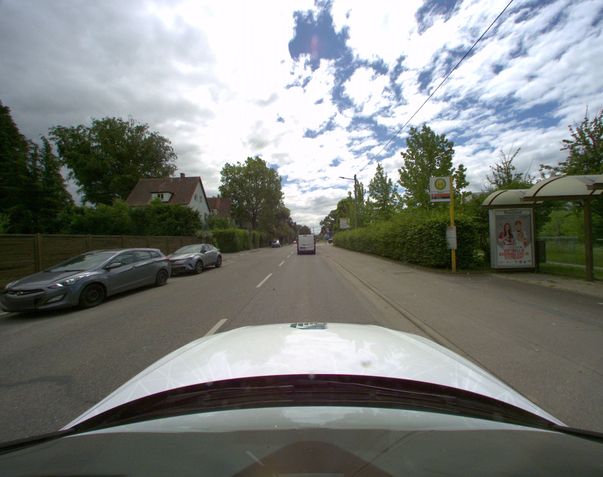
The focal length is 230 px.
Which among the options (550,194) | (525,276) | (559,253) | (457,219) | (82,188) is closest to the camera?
(550,194)

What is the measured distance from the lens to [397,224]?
12.2 metres

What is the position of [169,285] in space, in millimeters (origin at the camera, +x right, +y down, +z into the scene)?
(-5140, 1785, 8500)

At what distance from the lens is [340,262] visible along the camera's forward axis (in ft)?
44.4

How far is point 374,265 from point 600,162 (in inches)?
445

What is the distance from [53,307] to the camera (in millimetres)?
5272

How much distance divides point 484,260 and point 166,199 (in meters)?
36.3

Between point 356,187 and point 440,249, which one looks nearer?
point 440,249

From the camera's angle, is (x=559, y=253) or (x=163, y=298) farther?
(x=559, y=253)

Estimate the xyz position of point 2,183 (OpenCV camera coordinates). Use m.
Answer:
(-29.29, -5.14, 21.80)

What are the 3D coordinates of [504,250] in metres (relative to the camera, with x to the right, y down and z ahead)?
(6.82, 0.45, 7.72)

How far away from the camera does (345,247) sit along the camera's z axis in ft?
98.4

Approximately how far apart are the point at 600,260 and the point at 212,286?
1662 centimetres

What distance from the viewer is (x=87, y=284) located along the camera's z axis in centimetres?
576

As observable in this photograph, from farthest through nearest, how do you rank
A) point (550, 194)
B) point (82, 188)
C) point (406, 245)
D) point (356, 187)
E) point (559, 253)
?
1. point (82, 188)
2. point (356, 187)
3. point (559, 253)
4. point (406, 245)
5. point (550, 194)

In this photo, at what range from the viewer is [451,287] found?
19.8 feet

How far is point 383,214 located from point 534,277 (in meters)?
13.6

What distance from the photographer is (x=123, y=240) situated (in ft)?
40.1

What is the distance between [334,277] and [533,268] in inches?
266

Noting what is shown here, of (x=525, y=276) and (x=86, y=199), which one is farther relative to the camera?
(x=86, y=199)

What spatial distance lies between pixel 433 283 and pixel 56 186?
104ft

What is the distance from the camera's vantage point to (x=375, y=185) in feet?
69.3

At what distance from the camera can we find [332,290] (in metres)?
6.68
